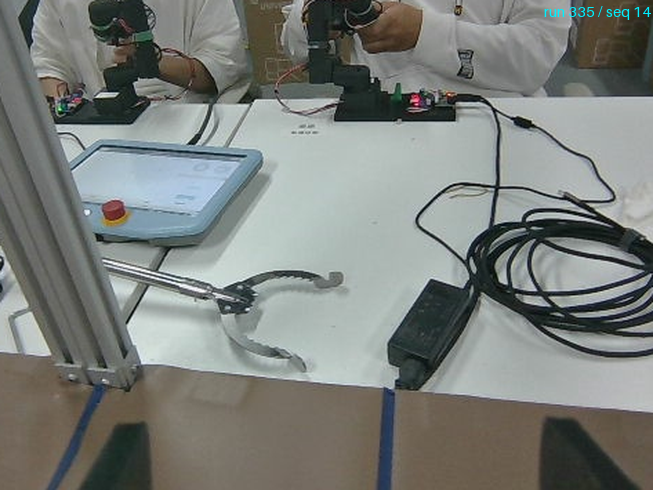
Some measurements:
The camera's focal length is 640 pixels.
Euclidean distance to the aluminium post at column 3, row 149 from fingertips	33.6 cm.
